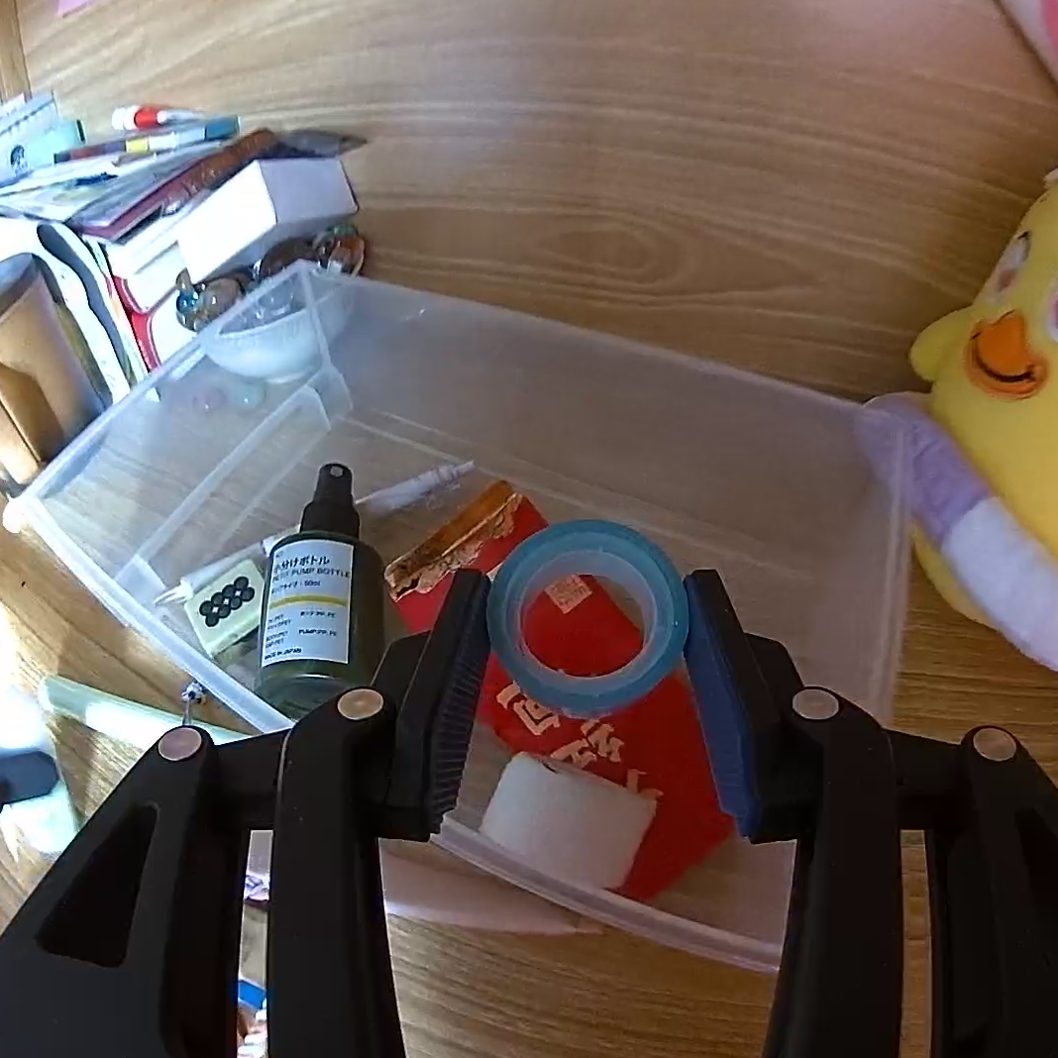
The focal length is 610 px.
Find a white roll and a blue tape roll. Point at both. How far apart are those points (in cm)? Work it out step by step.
White roll: at (573, 824), depth ≈ 12.5 cm
Blue tape roll: at (594, 548), depth ≈ 11.5 cm
Gap in the image plane ≈ 7.2 cm
Depth gap = 12.5 − 11.5 = 1.0 cm
Distance = √(gap in the image plane² + depth gap²) = √(7.2² + 1.0²) = 7.3 cm
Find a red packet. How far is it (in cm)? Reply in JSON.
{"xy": [650, 749], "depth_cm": 15.9}
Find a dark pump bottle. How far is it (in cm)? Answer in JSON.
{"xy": [325, 575], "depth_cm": 17.1}
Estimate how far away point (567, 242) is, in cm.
29.6
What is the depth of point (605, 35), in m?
0.22
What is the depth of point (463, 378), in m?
0.25
